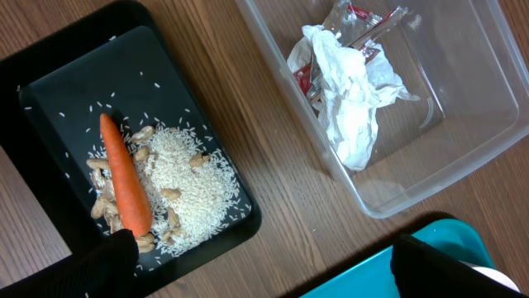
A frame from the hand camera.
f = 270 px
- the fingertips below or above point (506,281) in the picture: above
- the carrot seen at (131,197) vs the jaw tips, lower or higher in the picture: higher
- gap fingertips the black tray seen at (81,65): 12.1 inches
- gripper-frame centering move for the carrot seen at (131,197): left by 5.6 inches and down by 3.8 inches
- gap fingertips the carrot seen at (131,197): 9.2 inches
